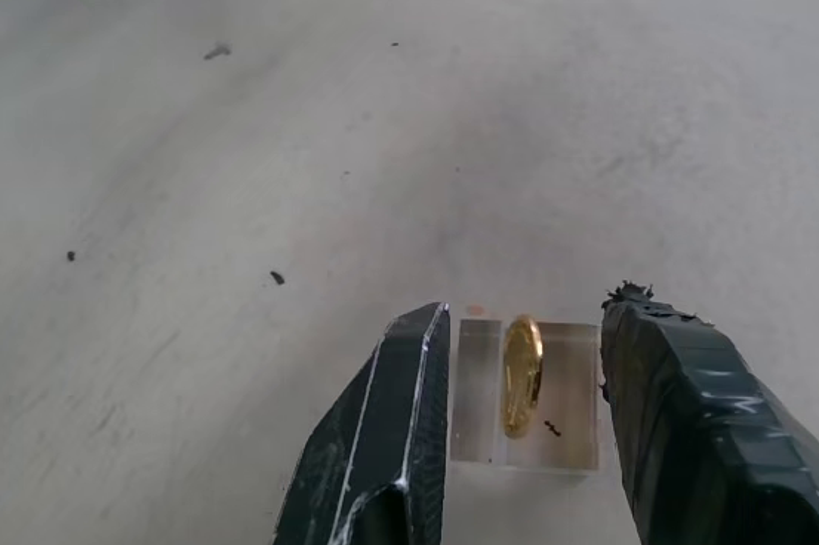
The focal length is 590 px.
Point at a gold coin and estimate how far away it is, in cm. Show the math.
Location: (522, 344)
Endpoints: (519, 436), (525, 316)
Span in pixels = √((525 − 519)² + (436 − 316)²) = 120 px
Real span ≈ 2.5 cm
Depth = focal length × real span / span in pixels = 590 × 2.5 / 120 = 12.3 cm
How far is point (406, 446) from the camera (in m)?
0.06
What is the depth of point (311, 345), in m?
0.14
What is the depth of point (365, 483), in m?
0.06
